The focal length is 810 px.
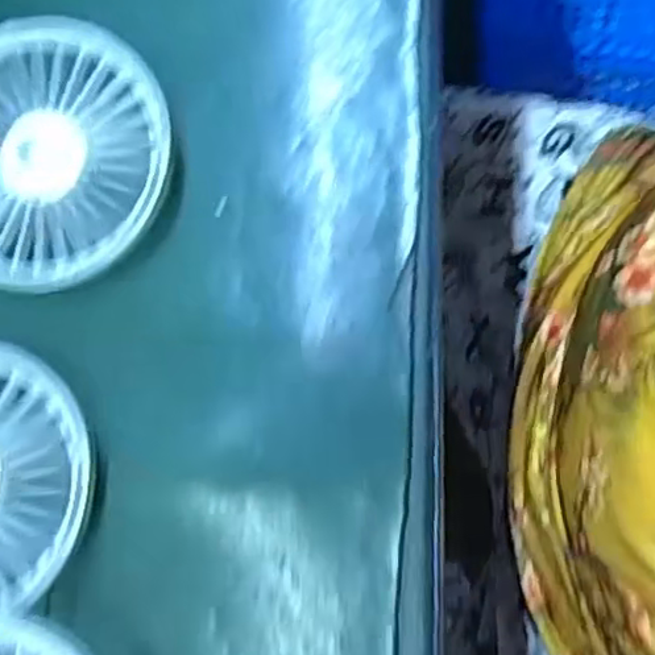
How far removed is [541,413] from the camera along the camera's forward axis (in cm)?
36.3

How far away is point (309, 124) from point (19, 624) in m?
0.19

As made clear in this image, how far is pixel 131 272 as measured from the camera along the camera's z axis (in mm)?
304

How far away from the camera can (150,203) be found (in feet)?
0.95

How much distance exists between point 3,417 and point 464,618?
0.31 metres

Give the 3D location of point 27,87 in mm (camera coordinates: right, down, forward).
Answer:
(-104, -84, 305)

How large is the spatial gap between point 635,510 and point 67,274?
21.7 centimetres

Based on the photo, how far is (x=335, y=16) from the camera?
305mm

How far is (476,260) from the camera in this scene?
0.49 meters

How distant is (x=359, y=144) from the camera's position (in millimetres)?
291

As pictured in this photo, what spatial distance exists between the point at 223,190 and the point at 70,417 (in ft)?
0.31

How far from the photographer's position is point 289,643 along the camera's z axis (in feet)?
0.86

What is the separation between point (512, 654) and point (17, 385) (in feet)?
1.00

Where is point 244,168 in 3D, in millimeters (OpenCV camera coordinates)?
(-29, -57, 300)

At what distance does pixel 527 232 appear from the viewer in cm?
46.5

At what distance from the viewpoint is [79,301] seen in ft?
0.99

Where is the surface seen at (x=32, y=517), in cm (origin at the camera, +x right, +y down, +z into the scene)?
(-9.3, 6.1, 27.2)

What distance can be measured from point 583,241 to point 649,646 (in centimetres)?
22.7
